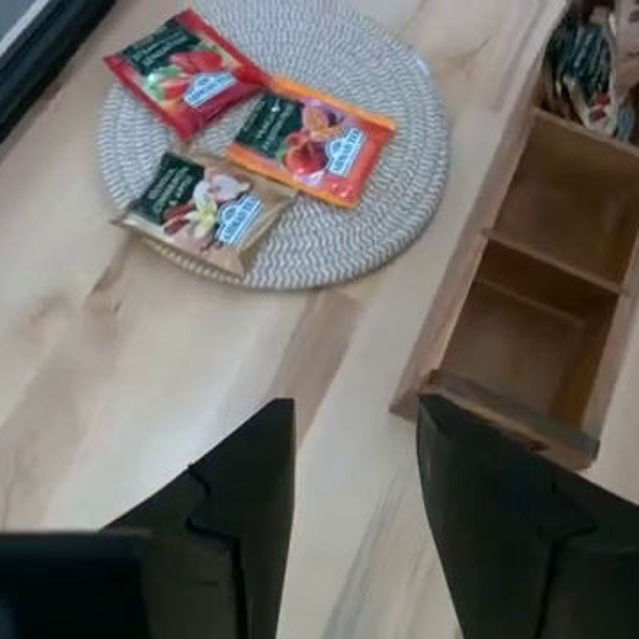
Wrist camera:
- how wide the tea packet at pixel <210, 206> is? [centimeters] Just the number.
= 6.9
- Estimate depth: the tea packet at pixel <210, 206>. [centimeters] Just the number.
= 29.8
- Quick one: depth of the long brown wooden three-compartment tray at pixel <522, 339>? [centimeters] Just the number.
= 28.9
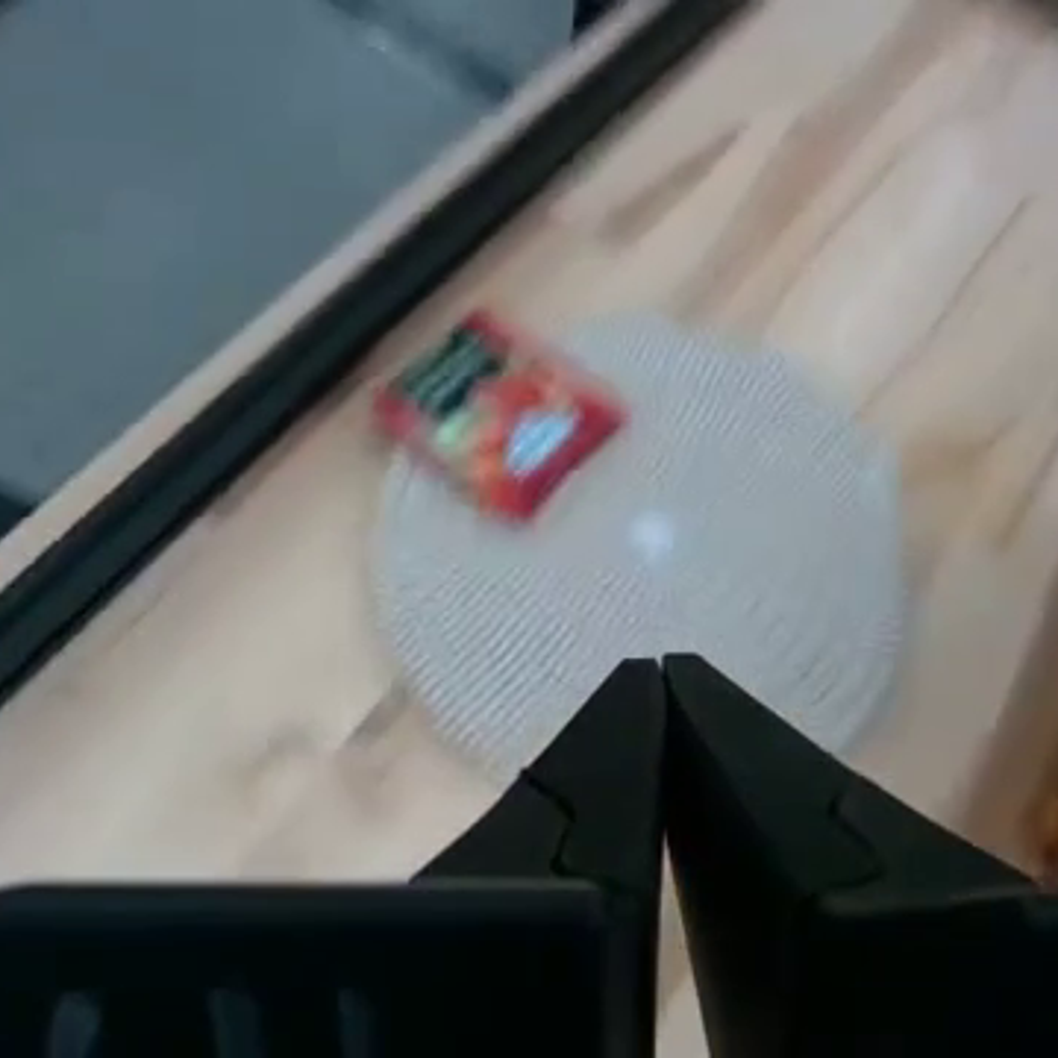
- how wide the red strawberry sachet is? [centimeters] Just the number.
= 7.2
- Estimate depth: the red strawberry sachet. [centimeters] Just the number.
= 35.7
